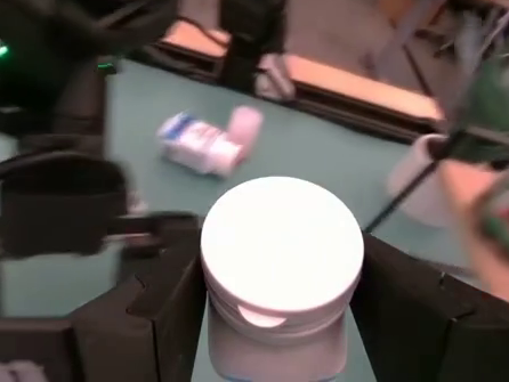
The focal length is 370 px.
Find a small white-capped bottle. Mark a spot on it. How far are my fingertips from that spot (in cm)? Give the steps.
Where the fingertips would meet: at (272, 241), depth: about 10.9 cm
Small white-capped bottle: at (198, 146), depth: about 39.1 cm
Forward = object depth - fingertip depth = 39.1 - 10.9 = 28.2 cm
Right of the fingertips: about -5.1 cm
Down from the fingertips: about -5.2 cm
Distance = sqrt(forward^2 + right^2 + down^2) = sqrt(28.2^2 + (-5.1)^2 + (-5.2)^2) = 29.1 cm
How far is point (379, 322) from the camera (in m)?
0.081
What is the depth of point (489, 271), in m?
0.228
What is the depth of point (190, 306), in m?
0.081
